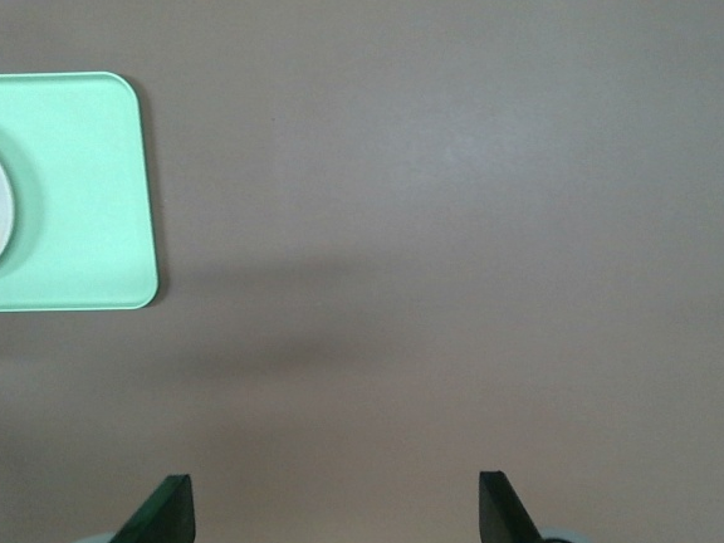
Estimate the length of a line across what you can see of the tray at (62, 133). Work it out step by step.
True span ≈ 26.8 cm
Edge pixels: (56, 74), (60, 309)
Span in the image = sqrt((60 - 56)^2 + (309 - 74)^2) = 235 px
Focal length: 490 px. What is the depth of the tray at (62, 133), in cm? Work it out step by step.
Distance from the camera = focal length * true span / span in the image = 490 * 26.8 / 235 = 55.9 cm
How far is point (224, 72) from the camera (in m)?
0.531
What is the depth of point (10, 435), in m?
0.628
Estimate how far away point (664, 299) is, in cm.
57.0
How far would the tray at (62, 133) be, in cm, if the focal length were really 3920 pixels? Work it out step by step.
Distance from the camera = focal length * true span / span in the image = 3920 * 26.8 / 235 = 447.0 cm
